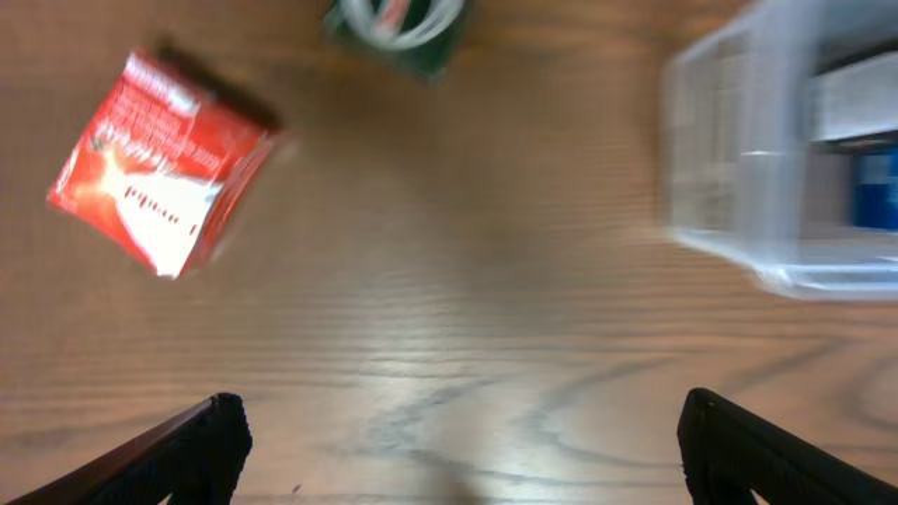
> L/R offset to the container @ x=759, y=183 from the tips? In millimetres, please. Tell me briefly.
For the container @ x=759, y=183: 125 millimeters right.
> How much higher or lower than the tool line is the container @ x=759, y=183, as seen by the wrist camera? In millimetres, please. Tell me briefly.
Approximately 17 millimeters up.
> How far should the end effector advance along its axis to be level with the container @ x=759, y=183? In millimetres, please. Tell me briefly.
106 millimeters.
